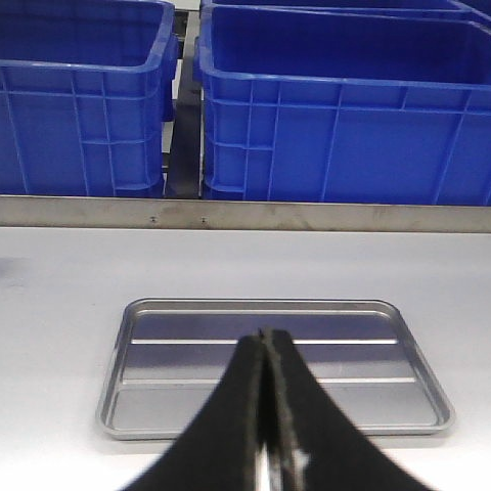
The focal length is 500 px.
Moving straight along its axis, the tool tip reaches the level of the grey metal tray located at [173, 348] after 9 inches.
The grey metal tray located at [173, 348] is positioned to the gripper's left.
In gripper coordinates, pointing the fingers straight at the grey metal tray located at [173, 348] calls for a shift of 3 inches left and 6 inches down.
